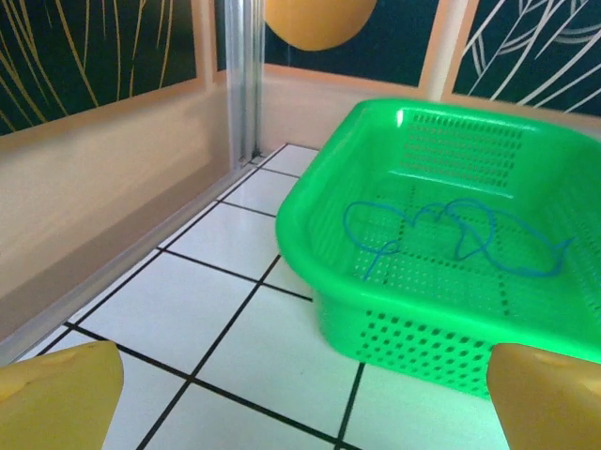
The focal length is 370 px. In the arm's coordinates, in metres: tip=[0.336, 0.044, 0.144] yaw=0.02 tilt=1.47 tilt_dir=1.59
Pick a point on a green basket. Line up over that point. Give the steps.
Green basket: pixel (428, 314)
Going straight down, the gripper lands: below the image
Offset right in the image: about 0.061 m
Offset up in the image: about 0.063 m
Image right, in the arm's axes = (cos(yaw), sin(yaw)) = (cos(0.02), sin(0.02)) = (1.000, 0.020)
Image up, in the arm's axes = (-sin(yaw), cos(yaw)) = (-0.020, 1.000)
Move = offset right * image right + offset up * image up = 0.061 * (1.000, 0.020) + 0.063 * (-0.020, 1.000) = (0.060, 0.064) m
New position = tip + move = (0.336, 0.044) + (0.060, 0.064) = (0.396, 0.108) m
Length of the move = sqrt(0.060^2 + 0.064^2) = 0.088 m
Lined up before the move (within 0.02 m)? 0.088 >= 0.02, so no
